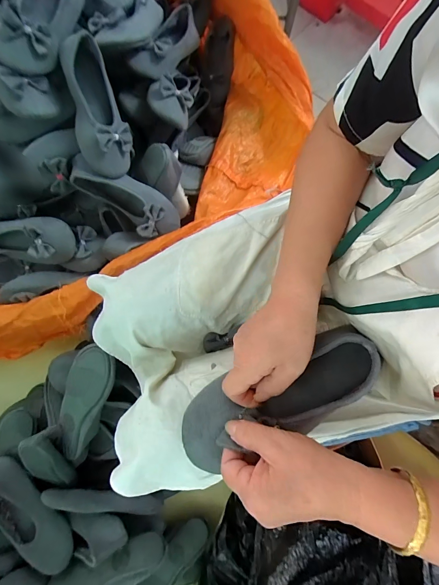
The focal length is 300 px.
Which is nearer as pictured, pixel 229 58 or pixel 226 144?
pixel 226 144

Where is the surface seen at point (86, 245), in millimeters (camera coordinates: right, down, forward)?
(-299, -105, 667)

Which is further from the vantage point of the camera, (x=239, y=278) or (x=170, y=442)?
(x=239, y=278)

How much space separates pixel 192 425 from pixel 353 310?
0.201 m

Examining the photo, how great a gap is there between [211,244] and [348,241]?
0.189 m

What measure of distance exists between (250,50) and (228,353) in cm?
80.4

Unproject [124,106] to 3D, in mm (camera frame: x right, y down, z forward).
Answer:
(-216, -422, 675)

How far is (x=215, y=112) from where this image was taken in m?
0.856

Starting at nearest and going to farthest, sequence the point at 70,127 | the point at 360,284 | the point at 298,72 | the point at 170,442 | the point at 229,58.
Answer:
the point at 360,284 → the point at 170,442 → the point at 70,127 → the point at 298,72 → the point at 229,58

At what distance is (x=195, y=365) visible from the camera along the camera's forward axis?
39.8 centimetres

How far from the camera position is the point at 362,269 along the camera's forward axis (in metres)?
0.286

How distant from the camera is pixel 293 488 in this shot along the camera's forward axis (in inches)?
9.23

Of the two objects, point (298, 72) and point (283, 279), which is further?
point (298, 72)

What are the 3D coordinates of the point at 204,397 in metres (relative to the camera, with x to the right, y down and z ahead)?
(-0.017, 0.116, 0.327)

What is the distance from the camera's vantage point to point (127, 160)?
0.590m

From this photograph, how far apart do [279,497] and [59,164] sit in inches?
25.47

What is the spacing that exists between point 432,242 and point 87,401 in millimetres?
570

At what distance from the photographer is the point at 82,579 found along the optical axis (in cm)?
57.9

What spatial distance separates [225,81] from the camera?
831 millimetres

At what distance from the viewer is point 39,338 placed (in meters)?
0.662

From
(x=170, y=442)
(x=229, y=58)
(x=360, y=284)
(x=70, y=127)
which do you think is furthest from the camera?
(x=229, y=58)

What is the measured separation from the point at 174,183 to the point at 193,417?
51.2 centimetres

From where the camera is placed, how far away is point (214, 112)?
2.793ft
